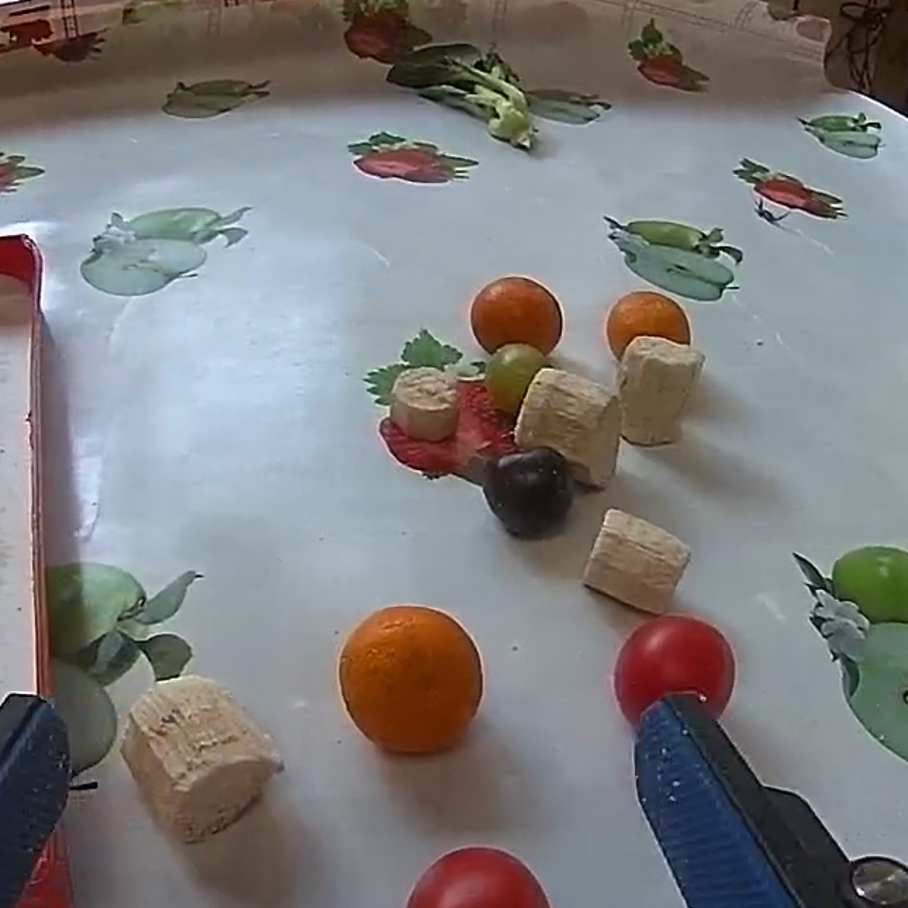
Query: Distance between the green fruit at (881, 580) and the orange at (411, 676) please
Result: 17.8 cm
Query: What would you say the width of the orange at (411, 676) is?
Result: 3.4 cm
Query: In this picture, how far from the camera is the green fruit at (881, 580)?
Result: 25.5 cm
